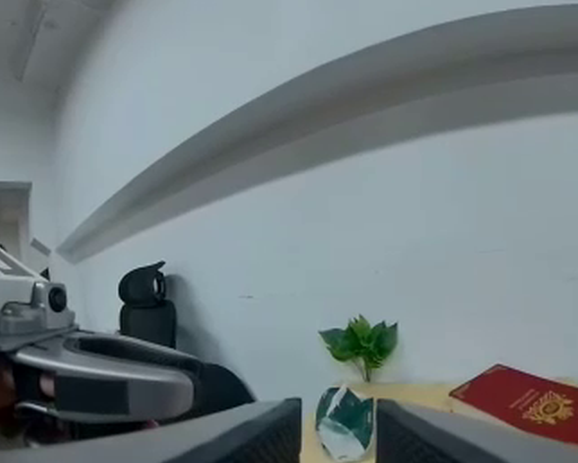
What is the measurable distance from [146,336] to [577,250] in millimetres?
1367

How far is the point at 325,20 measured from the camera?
0.547 meters

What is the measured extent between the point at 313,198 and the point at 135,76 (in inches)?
40.39

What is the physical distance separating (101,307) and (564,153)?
253.1 cm

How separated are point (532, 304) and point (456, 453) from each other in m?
0.608

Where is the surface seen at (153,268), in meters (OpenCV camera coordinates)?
(-0.526, 0.131, 1.018)

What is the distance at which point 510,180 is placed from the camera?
46.2 centimetres

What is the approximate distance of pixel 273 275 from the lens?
2.735ft

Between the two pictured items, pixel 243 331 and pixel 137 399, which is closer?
pixel 137 399

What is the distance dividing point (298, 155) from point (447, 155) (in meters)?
0.404

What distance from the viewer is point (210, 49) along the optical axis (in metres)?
0.779

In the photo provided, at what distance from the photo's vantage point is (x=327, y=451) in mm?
377

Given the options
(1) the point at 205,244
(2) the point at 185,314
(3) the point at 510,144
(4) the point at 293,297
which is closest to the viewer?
(3) the point at 510,144

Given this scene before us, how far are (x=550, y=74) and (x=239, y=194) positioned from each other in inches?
36.19

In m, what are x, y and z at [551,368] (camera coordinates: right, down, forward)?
(0.576, 0.294, 0.380)

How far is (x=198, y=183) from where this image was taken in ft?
3.451

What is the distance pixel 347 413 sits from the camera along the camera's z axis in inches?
17.79

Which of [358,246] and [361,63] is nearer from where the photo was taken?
[361,63]

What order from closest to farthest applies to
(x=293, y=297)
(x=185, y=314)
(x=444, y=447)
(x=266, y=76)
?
1. (x=444, y=447)
2. (x=266, y=76)
3. (x=293, y=297)
4. (x=185, y=314)

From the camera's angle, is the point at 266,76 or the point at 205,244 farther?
the point at 205,244

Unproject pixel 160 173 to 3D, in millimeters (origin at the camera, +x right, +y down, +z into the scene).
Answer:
(-507, -234, 1056)

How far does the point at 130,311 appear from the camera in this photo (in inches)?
44.93

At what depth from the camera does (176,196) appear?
1.142 m
